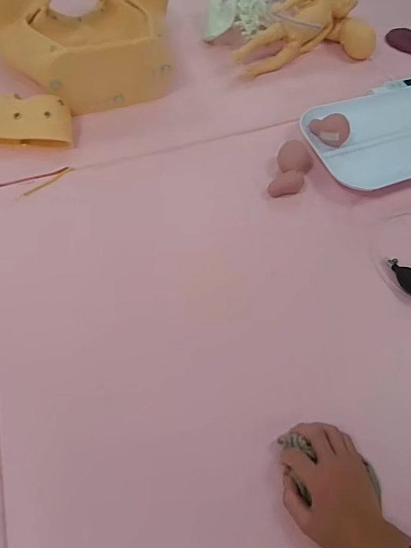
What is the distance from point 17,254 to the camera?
0.78 meters

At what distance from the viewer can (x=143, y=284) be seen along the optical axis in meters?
0.76

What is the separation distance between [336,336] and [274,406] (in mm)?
156

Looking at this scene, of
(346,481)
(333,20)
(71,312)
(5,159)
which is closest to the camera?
(346,481)

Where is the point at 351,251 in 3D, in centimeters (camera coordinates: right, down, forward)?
(27.6, -4.1, 78.5)

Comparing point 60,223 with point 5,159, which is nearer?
point 60,223

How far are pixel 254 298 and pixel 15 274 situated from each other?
1.252 ft

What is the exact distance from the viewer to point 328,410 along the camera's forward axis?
2.443ft

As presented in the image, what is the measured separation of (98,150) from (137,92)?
0.16 meters

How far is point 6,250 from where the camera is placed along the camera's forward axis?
781mm

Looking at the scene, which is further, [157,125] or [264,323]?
[157,125]

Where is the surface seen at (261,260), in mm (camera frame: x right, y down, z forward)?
(104, -27, 787)

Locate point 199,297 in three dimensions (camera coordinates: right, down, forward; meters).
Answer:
(-0.004, 0.032, 0.757)

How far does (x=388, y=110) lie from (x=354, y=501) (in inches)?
30.81

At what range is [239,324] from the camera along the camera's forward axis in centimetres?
76.2

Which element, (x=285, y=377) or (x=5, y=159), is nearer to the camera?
(x=285, y=377)

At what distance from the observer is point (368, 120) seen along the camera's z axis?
906mm

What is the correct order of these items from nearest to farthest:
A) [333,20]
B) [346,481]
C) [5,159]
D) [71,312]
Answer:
[346,481] < [71,312] < [5,159] < [333,20]

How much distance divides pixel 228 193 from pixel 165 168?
135 mm

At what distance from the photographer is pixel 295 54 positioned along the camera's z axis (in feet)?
3.43

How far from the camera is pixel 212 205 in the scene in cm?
79.5

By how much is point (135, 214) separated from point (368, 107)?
0.59 metres

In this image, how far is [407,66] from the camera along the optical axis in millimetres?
1028
